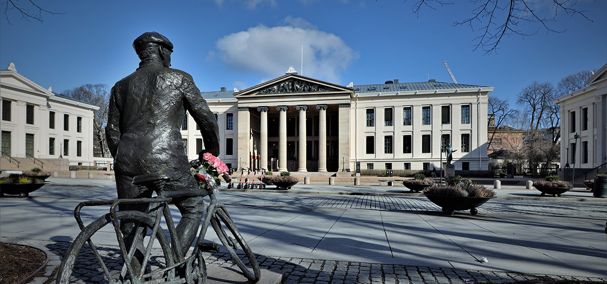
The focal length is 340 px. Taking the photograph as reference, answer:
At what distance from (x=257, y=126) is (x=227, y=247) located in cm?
5774

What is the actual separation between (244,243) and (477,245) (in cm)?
463

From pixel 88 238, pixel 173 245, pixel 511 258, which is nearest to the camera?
pixel 88 238

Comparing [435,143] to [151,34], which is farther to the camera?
[435,143]

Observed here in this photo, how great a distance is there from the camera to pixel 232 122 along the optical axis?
191 feet

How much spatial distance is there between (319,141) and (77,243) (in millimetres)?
46533

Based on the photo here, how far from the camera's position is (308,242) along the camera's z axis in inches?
247

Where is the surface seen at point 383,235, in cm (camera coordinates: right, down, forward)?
(166, 192, 695)

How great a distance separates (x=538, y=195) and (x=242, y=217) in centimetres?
1898

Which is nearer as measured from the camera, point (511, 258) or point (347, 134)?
point (511, 258)

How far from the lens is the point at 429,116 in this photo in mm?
51688

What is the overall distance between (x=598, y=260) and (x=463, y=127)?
49.4m

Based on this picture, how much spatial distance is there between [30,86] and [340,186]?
4562cm

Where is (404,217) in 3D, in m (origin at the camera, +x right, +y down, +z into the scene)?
(2.91, 2.19, 9.72)

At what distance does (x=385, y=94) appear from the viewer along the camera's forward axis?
52.0m

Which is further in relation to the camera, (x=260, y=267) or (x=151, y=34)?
(x=260, y=267)

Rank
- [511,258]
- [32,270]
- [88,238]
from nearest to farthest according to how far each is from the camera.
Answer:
[88,238], [32,270], [511,258]

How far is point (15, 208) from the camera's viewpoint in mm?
10672

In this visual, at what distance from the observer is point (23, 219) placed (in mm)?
8320

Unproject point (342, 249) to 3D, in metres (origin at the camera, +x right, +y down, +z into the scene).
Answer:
(0.66, 1.82, 5.70)

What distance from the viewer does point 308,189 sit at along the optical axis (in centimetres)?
2267

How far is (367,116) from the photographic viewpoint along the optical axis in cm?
5384

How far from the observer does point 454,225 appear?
28.0 feet
